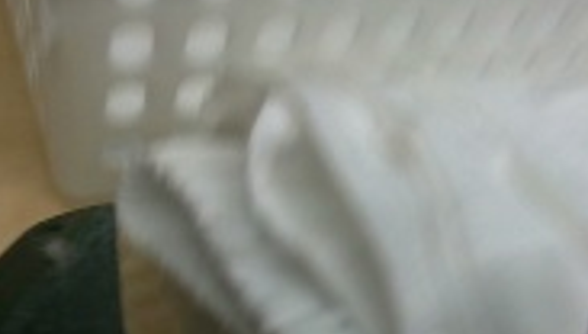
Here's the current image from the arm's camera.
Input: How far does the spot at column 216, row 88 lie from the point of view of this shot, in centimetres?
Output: It's 15.3 centimetres away.
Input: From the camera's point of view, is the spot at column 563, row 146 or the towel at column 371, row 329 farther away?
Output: The more distant is the spot at column 563, row 146.
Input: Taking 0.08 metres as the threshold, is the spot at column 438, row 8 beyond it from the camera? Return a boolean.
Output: True
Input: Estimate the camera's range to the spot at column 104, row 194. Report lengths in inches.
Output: About 6.8 inches.
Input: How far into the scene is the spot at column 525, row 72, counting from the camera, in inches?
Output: Roughly 7.7 inches.
